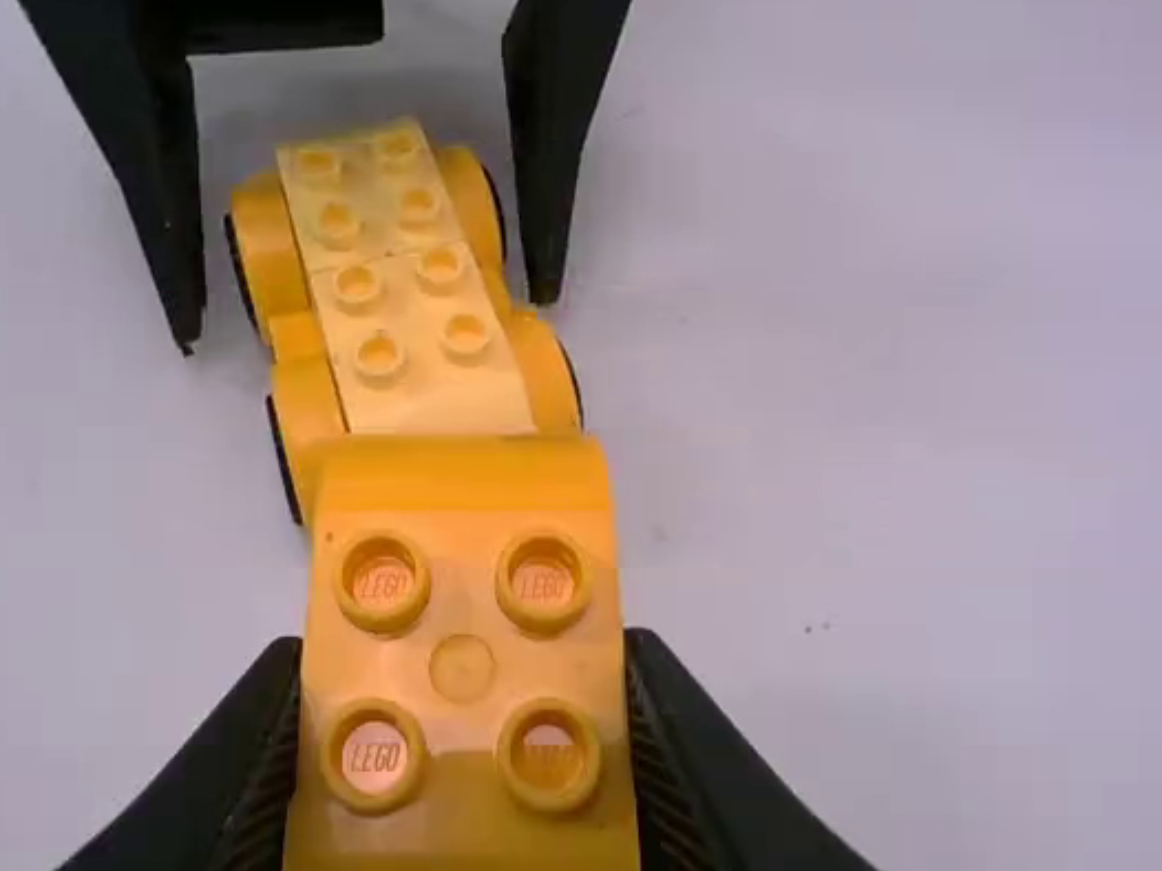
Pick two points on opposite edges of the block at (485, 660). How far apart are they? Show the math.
True size ≈ 3.1 cm
Edge pixels: (301, 660), (621, 660)
Size in pixels = 621 − 301 = 320 px
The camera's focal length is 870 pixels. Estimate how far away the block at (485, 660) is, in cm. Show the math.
Depth = focal length × true size / size in pixels = 870 × 3.1 / 320 = 8.4 cm
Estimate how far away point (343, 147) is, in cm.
18.4
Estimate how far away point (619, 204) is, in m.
0.231
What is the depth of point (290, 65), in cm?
25.4
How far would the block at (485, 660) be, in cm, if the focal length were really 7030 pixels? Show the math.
Depth = focal length × true size / size in pixels = 7030 × 3.1 / 320 = 68.1 cm
